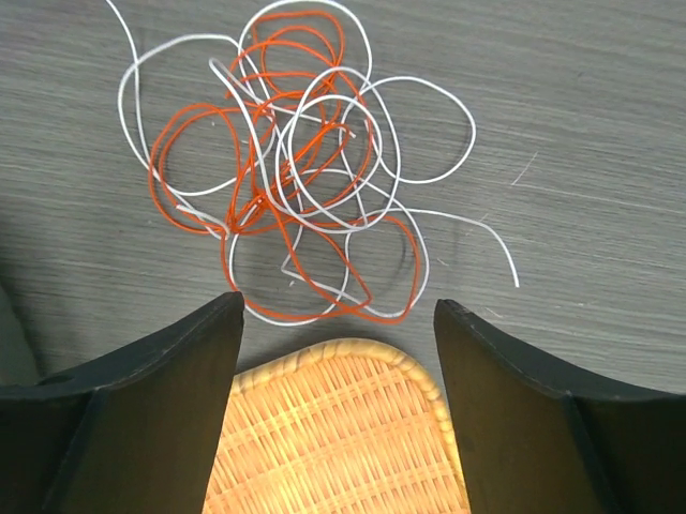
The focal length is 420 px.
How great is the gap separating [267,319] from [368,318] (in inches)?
2.44

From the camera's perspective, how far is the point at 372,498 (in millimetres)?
257

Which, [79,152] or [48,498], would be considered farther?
[79,152]

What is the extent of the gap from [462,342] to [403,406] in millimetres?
154

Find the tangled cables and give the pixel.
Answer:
(291, 182)

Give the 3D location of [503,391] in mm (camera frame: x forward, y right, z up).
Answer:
(82, 31, -26)

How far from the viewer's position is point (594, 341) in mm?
276

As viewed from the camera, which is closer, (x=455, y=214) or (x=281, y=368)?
(x=281, y=368)

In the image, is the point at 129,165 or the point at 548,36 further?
the point at 548,36

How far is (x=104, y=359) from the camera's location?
8.7 cm

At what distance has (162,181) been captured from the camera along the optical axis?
0.808 feet

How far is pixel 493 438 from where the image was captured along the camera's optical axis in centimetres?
8.7

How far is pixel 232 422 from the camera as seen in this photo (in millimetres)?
241

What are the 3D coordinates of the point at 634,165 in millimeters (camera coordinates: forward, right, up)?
(276, 192, 61)

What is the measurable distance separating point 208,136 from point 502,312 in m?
0.214

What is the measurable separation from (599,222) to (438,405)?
0.161m

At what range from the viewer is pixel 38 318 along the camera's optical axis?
245 mm

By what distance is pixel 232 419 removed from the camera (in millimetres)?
240
